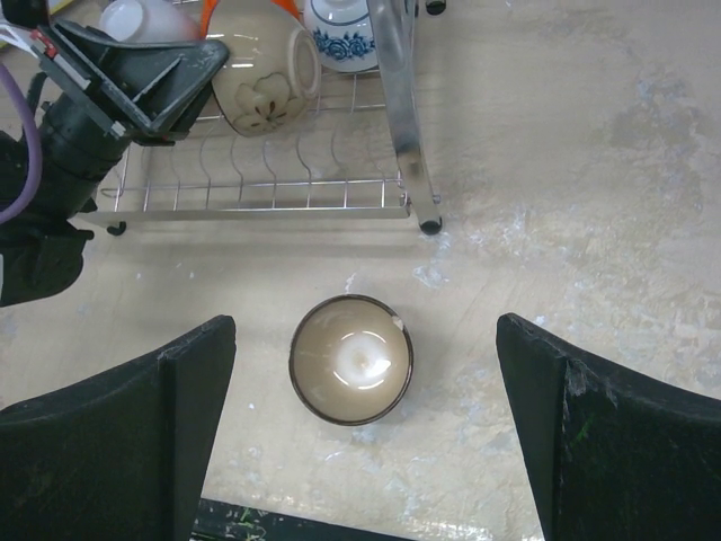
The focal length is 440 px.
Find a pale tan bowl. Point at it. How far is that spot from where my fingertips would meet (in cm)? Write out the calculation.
Where the fingertips would meet: at (364, 323), depth ≈ 15.0 cm
Pale tan bowl: at (352, 349), depth ≈ 43.4 cm
Forward = object depth - fingertip depth = 43.4 - 15.0 = 28.4 cm
Right of the fingertips ≈ -1.5 cm
Down from the fingertips ≈ 5.6 cm
Distance = √(forward² + right² + down²) = √(28.4² + (-1.5)² + 5.6²) = 29.0 cm
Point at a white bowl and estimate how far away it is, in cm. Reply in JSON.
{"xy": [339, 23], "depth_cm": 41.6}
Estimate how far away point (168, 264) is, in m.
0.516
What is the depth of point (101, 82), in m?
0.320
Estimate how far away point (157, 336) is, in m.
0.500
